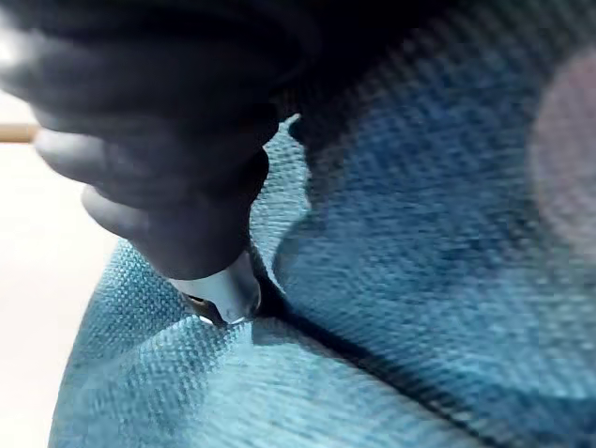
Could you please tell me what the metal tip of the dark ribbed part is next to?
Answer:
The metal tip is right up against the blue woven fabric.
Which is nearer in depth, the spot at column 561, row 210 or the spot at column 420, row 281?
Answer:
spot at column 561, row 210
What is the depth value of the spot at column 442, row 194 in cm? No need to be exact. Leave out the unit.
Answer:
6
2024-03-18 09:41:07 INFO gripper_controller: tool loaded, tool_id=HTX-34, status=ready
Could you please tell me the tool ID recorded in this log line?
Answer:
The tool ID recorded in the log line is HTX-34.
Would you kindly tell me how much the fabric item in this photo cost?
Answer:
I'm sorry, but the photo can't show what the fabric item cost, so I can't tell.
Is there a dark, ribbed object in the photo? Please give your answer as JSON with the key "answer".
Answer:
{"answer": "yes"}
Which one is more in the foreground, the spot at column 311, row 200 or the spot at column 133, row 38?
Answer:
spot at column 133, row 38
